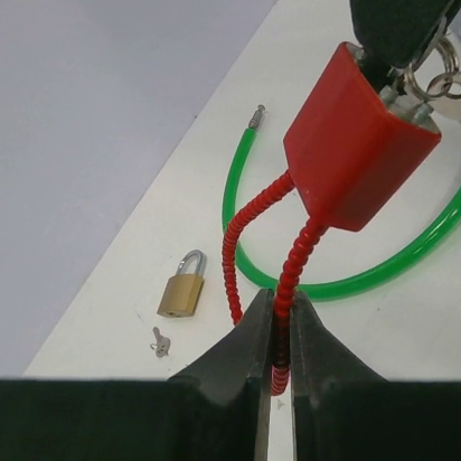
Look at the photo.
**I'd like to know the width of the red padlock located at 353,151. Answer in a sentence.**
That'd be about 28 millimetres.

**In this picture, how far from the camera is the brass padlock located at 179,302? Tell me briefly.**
419 millimetres, roughly.

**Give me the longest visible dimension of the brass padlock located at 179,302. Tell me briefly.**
Around 76 millimetres, longest side.

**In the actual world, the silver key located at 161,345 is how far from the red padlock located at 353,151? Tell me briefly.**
Straight line: 384 millimetres.

